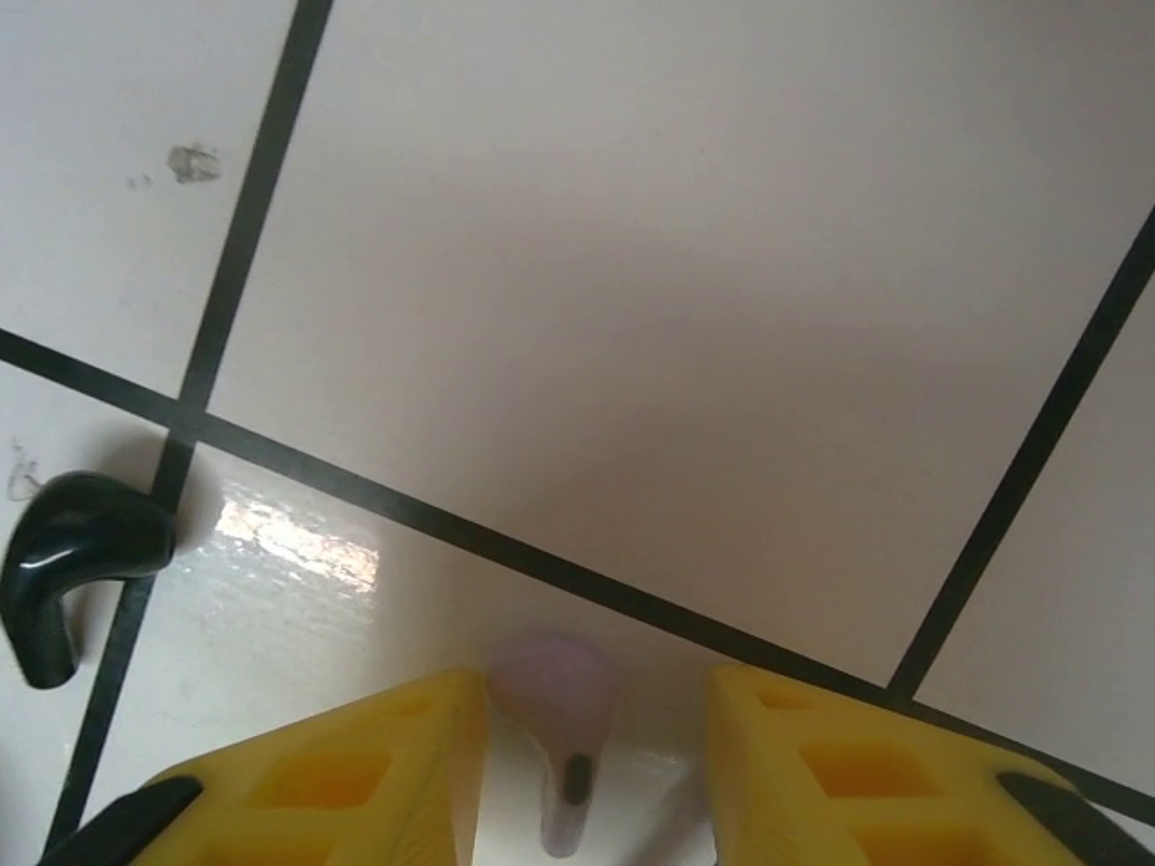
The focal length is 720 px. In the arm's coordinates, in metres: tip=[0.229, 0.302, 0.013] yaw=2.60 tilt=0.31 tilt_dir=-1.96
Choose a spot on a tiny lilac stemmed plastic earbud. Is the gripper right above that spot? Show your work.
Tiny lilac stemmed plastic earbud: pixel (551, 684)
Going straight down, the gripper lands at: (593, 696)
Error right in the image ≈ -0.005 m
Error up in the image ≈ 0.002 m
Image right, in the arm's axes = (cos(yaw), sin(yaw)) = (cos(2.60), sin(2.60)) = (-0.857, 0.516)
Image up, in the arm's axes = (-sin(yaw), cos(yaw)) = (-0.516, -0.857)
Move = error right × image right + error up × image up = -0.005 × (-0.857, 0.516) + 0.002 × (-0.516, -0.857) = (0.003, -0.004) m
Target = tip + move = (0.229, 0.302) + (0.003, -0.004) = (0.232, 0.298) m
Length of the move = √(0.003² + (-0.004)²) = 0.005 m
Lined up (within 0.02 m)? 0.005 < 0.02, so yes
